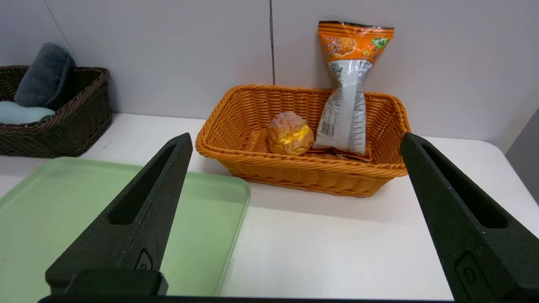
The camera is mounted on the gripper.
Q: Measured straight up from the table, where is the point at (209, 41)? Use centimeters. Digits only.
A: 16.8
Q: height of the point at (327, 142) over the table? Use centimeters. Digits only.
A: 4.8
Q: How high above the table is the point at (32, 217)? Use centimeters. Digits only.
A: 0.0
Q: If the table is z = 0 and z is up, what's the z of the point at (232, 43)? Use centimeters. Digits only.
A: 16.6
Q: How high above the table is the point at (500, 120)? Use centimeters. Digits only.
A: 4.4
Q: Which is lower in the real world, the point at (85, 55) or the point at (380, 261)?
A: point at (380, 261)
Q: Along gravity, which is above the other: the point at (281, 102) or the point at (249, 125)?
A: point at (281, 102)
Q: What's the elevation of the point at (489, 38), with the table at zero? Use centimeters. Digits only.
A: 18.1
